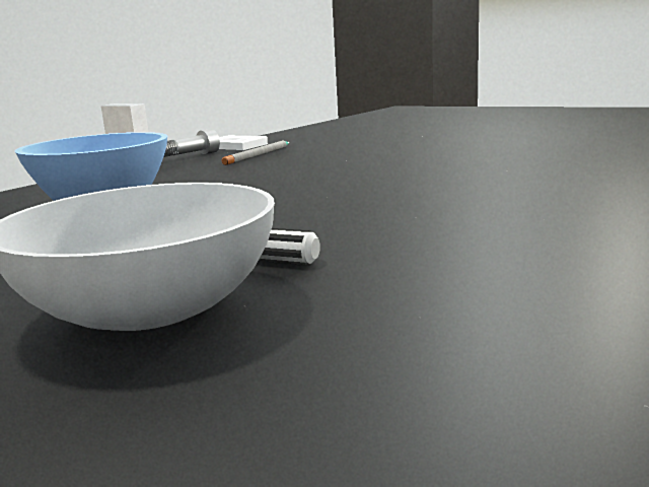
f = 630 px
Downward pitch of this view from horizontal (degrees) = 17
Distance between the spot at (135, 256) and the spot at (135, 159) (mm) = 251
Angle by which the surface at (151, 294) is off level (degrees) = 61
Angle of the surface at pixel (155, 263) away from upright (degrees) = 9
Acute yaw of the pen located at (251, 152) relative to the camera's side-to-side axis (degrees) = 61
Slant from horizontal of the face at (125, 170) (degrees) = 64
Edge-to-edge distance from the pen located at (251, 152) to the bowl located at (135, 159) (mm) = 169
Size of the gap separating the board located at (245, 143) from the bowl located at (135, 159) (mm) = 275
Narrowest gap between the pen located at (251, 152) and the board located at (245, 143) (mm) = 41
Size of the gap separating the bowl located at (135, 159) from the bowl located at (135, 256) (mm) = 103
